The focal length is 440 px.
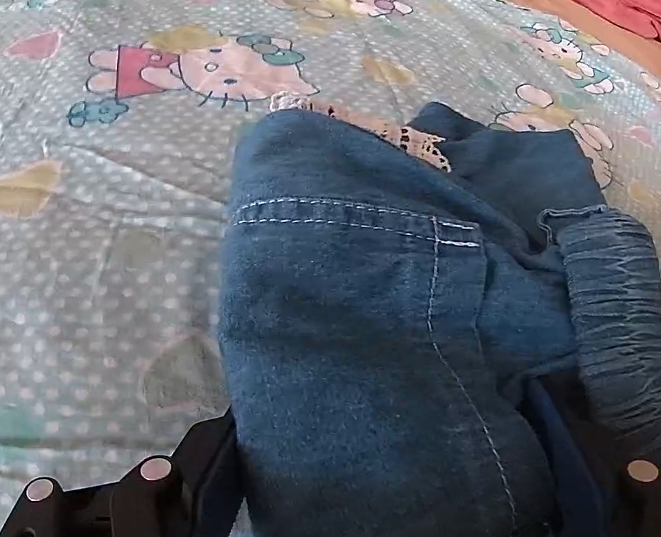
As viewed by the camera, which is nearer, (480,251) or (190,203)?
(480,251)

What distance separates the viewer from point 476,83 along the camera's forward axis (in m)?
0.264

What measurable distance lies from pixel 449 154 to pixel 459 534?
136 mm

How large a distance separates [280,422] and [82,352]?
0.068 m

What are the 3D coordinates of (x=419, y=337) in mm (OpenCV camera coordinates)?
(22, 17, 104)

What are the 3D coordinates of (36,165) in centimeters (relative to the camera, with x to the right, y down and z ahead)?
(-12.2, -4.1, 14.5)

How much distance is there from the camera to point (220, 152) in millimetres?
171

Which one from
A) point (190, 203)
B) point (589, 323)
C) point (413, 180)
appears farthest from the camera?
point (190, 203)

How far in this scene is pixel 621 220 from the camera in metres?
0.117

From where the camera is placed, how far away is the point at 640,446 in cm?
7.9

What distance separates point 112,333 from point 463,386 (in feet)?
0.325

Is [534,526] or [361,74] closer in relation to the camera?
[534,526]

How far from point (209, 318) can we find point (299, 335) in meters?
0.043

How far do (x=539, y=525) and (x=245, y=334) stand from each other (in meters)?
0.080

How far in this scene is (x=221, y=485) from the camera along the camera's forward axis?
0.262 feet

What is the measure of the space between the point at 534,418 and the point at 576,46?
0.445m

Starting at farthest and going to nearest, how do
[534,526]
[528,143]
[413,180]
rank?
[528,143] > [413,180] > [534,526]

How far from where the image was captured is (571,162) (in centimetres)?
19.1

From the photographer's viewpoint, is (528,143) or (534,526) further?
(528,143)

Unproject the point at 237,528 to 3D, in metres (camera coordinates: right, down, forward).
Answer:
(-0.027, 0.067, 0.098)

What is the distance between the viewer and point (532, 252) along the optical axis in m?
0.123

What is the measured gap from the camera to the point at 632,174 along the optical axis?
255 millimetres

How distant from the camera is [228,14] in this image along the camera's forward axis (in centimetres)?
23.9
